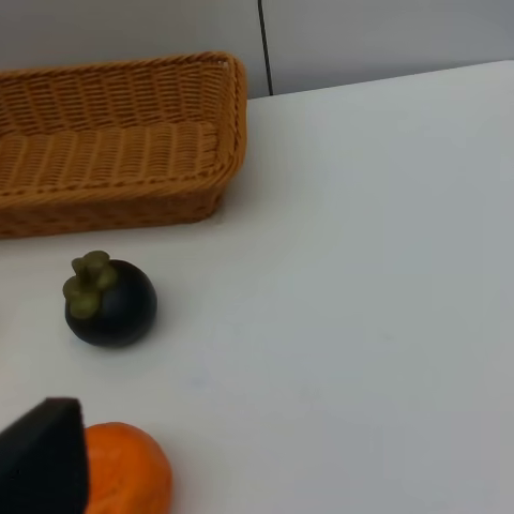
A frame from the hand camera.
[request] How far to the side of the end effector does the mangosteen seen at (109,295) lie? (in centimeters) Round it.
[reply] 13 centimeters left, approximately.
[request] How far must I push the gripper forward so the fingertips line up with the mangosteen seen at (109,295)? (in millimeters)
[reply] Looks like 302 millimeters.
